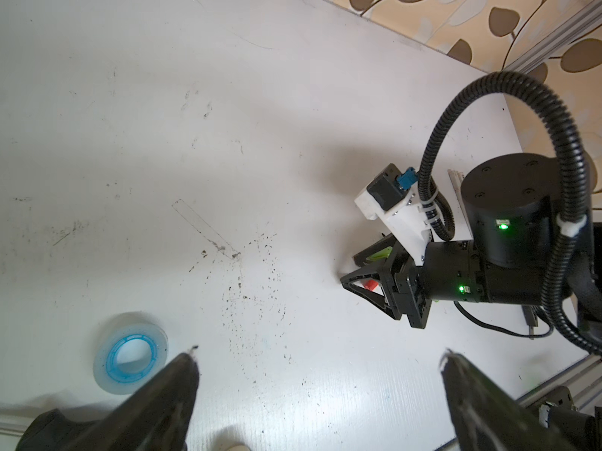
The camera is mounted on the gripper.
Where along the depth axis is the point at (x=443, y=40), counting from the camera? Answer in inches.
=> Roughly 23.5 in
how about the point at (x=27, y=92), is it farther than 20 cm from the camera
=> Yes
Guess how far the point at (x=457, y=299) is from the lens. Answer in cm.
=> Roughly 22.6 cm
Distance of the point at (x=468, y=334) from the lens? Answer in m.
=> Roughly 0.396 m
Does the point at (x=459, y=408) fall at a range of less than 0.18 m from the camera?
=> Yes
